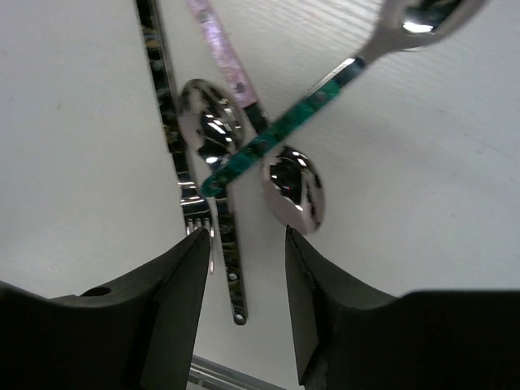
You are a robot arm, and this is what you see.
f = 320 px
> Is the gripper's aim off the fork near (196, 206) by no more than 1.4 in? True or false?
false
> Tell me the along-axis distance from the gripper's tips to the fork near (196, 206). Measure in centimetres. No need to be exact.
7 cm
